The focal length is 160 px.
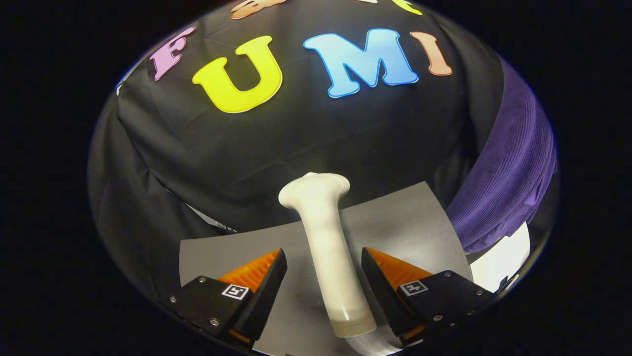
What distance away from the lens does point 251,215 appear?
0.80m

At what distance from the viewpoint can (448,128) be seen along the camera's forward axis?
1.826 ft

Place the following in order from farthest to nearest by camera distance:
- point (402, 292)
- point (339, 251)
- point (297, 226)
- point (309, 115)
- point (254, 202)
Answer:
1. point (254, 202)
2. point (309, 115)
3. point (297, 226)
4. point (339, 251)
5. point (402, 292)

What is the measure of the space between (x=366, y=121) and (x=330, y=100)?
0.544 ft

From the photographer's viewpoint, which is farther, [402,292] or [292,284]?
[292,284]

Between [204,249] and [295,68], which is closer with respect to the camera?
[204,249]

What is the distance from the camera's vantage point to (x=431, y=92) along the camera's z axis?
0.43 meters

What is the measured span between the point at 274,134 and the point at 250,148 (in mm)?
113

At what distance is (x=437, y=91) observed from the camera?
1.390 ft

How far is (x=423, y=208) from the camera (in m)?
0.17

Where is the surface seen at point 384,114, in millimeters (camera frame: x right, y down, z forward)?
(246, -304, 532)

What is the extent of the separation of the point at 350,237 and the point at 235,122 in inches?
21.85

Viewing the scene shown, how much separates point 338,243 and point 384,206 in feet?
0.27

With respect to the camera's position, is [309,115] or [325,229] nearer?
[325,229]

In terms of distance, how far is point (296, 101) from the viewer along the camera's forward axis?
0.49 meters

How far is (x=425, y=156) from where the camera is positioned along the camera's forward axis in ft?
2.24

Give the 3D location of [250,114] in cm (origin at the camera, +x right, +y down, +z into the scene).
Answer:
(-24.4, -27.8, 48.1)

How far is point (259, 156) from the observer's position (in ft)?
1.98

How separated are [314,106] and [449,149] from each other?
74.7 cm

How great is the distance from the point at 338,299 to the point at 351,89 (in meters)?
0.61

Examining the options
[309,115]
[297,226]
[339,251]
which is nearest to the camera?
[339,251]

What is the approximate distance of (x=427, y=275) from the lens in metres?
0.08

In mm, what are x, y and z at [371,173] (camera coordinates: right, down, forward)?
(242, -58, 740)
